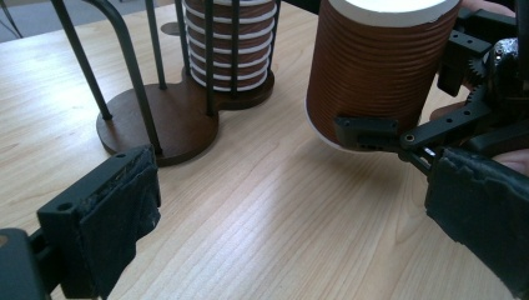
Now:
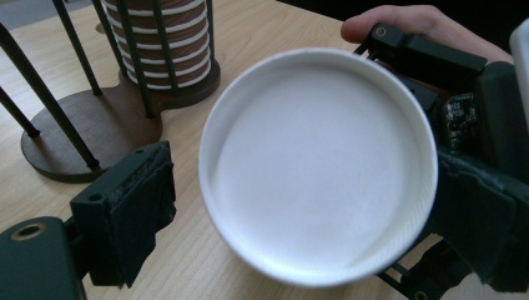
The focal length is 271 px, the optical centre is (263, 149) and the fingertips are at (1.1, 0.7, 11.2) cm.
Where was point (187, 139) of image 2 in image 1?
[241, 140]
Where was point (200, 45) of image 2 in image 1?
[262, 54]
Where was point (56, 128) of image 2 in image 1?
[126, 114]
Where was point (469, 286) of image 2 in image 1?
out of view
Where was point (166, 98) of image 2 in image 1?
[224, 99]
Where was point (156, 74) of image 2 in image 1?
[221, 76]
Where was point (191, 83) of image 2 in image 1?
[248, 88]
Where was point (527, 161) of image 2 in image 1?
out of view
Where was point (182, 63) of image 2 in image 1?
[245, 68]
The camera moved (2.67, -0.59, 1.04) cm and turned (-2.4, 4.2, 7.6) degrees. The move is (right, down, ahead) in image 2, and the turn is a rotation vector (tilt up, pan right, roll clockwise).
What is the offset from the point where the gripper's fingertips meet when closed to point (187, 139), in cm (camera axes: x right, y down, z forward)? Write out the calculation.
Match in image 1: (241, 140)
Lens distortion: small
Corrected for the turn = (241, 140) rotated by (2.4, -4.2, -7.6) degrees = (219, 133)
Disparity in x = 219 - 187 = 32 px
Pixels from centre = 219 - 263 = -44 px
Depth = (focal length * move right - pixels from centre * move ahead) / disparity = (271 * 2.67 - (-44) * 1.04) / 32 = (723.57 - (-45.76)) / 32 = 769.33 / 32 = 24.0 cm
Right of the camera = (x - centre x) * depth / focal length = (187 - 263) * 24.0 / 271 = -6.7 cm
Down from the camera = (y - centre y) * depth / focal length = (139 - 149) * 24.0 / 271 = -0.9 cm
From the fingertips = (right, down, depth) - fingertips = (-6.7, -0.9, 24.0) - (1.1, 0.7, 11.2) = (-7.8, -1.6, 12.8) cm
If I closed now, would that point be between the fingertips? no
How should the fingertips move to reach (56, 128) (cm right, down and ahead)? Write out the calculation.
Match in image 1: (126, 114)
Lens distortion: small
Corrected for the turn = (126, 114) rotated by (2.4, -4.2, -7.6) degrees = (95, 121)
Disparity in x = 95 - 56 = 39 px
Pixels from centre = 95 - 263 = -168 px
Depth = (focal length * move right - pixels from centre * move ahead) / disparity = (271 * 2.67 - (-168) * 1.04) / 39 = (723.57 - (-174.72)) / 39 = 898.29 / 39 = 23.0 cm
Right of the camera ~ -17.7 cm
Down from the camera ~ -1.8 cm
From the fingertips = (right, down, depth) - fingertips = (-17.7, -1.8, 23.0) - (1.1, 0.7, 11.2) = (-18.8, -2.5, 11.8) cm
If I closed now, would that point be between the fingertips? no
